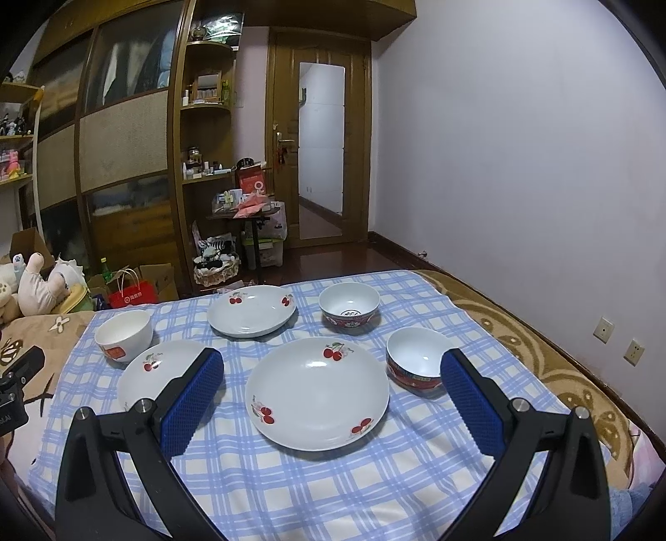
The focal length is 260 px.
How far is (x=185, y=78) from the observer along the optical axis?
976 millimetres

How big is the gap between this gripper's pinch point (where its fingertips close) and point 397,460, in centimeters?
21.6

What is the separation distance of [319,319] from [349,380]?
0.173 metres

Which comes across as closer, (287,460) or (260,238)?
(287,460)

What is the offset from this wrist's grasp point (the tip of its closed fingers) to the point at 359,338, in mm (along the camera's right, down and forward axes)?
(46, 73, 306)

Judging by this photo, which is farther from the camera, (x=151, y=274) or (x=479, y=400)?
(x=151, y=274)

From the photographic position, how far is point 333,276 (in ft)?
5.807

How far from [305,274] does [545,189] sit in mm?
1550

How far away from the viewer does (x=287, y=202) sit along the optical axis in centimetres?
203.8

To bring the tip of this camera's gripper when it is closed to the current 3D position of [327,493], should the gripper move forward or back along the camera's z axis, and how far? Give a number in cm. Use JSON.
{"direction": "forward", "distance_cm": 7.0}

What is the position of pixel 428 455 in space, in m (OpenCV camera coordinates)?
(0.114, 0.212, 0.233)

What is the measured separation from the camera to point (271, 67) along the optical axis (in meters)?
1.504

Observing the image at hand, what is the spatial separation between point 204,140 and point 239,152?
16.93 inches

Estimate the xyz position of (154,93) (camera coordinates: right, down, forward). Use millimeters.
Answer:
(-993, -1018, 884)

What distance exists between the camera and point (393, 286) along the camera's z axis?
602 mm

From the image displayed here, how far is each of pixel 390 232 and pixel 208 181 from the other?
150.0cm

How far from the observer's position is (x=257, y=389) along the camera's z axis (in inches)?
12.43

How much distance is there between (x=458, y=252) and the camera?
1447 mm

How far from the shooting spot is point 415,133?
1584mm

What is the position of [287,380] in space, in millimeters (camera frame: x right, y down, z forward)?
(-66, 152, 348)

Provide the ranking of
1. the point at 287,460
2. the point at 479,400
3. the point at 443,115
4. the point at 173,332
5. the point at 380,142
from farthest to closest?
the point at 380,142
the point at 443,115
the point at 173,332
the point at 287,460
the point at 479,400

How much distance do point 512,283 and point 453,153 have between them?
0.836 meters

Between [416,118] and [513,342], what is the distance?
1.704m

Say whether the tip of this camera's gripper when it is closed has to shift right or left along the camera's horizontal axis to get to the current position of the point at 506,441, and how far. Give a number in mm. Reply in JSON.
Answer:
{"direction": "right", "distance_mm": 50}

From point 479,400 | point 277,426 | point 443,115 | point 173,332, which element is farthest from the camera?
point 443,115

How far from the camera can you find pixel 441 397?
308mm

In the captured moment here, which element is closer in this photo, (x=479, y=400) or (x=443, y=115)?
(x=479, y=400)
